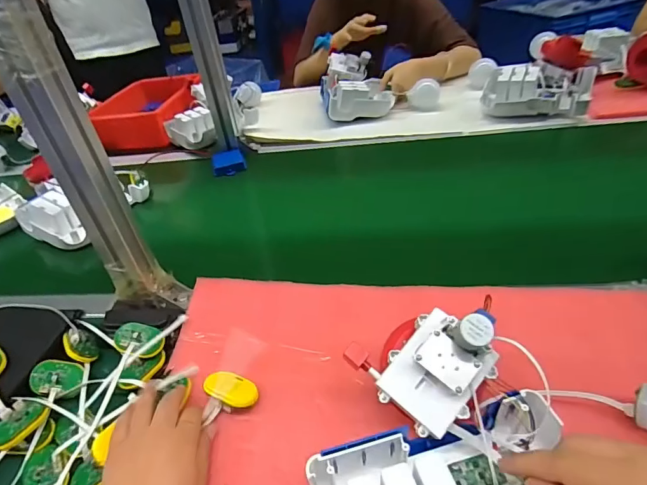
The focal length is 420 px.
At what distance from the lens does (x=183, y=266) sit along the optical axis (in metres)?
0.959

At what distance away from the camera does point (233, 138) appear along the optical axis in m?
0.842

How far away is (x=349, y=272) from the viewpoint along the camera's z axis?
3.335ft

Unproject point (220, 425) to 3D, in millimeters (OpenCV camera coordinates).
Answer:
(-96, 168, 380)

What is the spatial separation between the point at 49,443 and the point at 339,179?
802 millimetres

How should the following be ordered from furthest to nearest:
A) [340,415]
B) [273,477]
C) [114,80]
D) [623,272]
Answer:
[114,80], [623,272], [340,415], [273,477]

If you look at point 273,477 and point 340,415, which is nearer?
point 273,477

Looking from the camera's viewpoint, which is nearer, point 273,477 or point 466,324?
point 466,324

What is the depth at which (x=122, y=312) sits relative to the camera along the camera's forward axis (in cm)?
50.4

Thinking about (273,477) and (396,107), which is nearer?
(273,477)

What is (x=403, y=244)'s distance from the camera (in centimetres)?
97.0

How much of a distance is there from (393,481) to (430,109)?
0.801 m

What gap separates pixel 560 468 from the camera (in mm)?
249

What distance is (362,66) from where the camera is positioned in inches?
40.19

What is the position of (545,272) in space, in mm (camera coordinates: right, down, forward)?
(373, 51, 738)

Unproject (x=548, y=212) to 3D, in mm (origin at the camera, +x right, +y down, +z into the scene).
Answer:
(404, -55, 785)

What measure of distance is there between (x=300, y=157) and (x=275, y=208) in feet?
0.450

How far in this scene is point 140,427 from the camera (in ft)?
1.092

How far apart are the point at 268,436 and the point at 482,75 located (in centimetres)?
92.0

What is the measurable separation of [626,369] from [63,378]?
0.548m

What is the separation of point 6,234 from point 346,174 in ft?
2.343

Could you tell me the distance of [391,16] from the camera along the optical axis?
1092 mm

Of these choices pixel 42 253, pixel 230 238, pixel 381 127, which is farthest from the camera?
pixel 230 238
